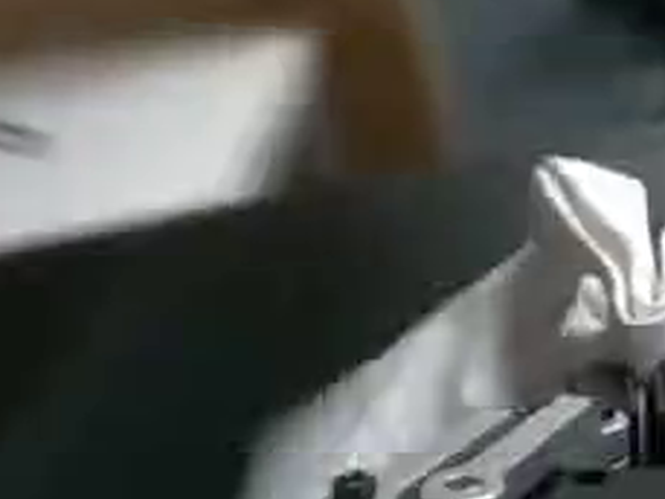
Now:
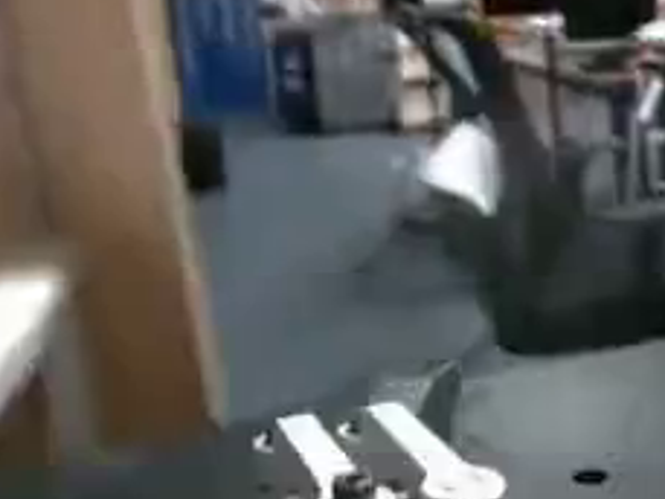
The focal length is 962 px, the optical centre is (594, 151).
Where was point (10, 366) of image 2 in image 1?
[279, 115]
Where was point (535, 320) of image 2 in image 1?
out of view
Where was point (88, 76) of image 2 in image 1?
out of view
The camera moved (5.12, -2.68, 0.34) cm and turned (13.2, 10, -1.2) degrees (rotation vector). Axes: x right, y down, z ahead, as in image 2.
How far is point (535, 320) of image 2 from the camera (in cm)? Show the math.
Match in image 1: out of view, so can't triangulate
Depth by eye ~ 175.7 cm
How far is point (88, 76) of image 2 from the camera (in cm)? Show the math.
Match in image 1: out of view, so can't triangulate
Depth by eye ~ 106.8 cm
